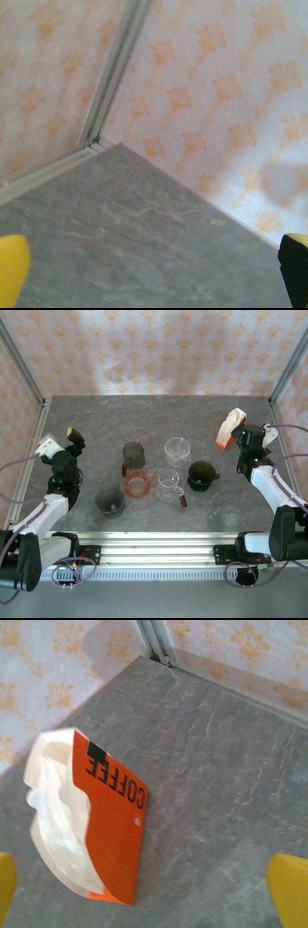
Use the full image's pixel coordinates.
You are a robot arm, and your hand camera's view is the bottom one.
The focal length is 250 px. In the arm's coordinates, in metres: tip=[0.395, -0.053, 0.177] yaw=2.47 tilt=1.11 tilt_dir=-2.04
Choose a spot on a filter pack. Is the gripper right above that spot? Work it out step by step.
Filter pack: at (116, 838)
Where the gripper would land: (212, 912)
Offset right in the image ≈ -0.069 m
Offset up in the image ≈ 0.058 m
Image right, in the arm's axes = (cos(yaw), sin(yaw)) = (cos(2.47), sin(2.47)) = (-0.783, 0.622)
Image up, in the arm's axes = (-sin(yaw), cos(yaw)) = (-0.622, -0.783)
Move = offset right × image right + offset up × image up = -0.069 × (-0.783, 0.622) + 0.058 × (-0.622, -0.783) = (0.018, -0.088) m
Goal = tip + move = (0.395, -0.053) + (0.018, -0.088) = (0.413, -0.141) m
Length of the move = √(0.018² + (-0.088)²) = 0.090 m
Lined up (within 0.02 m)? 0.090 ≥ 0.02, so no
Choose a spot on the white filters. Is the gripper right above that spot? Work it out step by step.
White filters: at (55, 812)
Where the gripper would land: (212, 912)
Offset right in the image ≈ -0.108 m
Offset up in the image ≈ 0.071 m
Image right, in the arm's axes = (cos(yaw), sin(yaw)) = (cos(2.47), sin(2.47)) = (-0.783, 0.622)
Image up, in the arm's axes = (-sin(yaw), cos(yaw)) = (-0.622, -0.783)
Move = offset right × image right + offset up × image up = -0.108 × (-0.783, 0.622) + 0.071 × (-0.622, -0.783) = (0.040, -0.123) m
Goal = tip + move = (0.395, -0.053) + (0.040, -0.123) = (0.435, -0.176) m
Length of the move = √(0.040² + (-0.123)²) = 0.129 m
Lined up (within 0.02 m)? 0.129 ≥ 0.02, so no
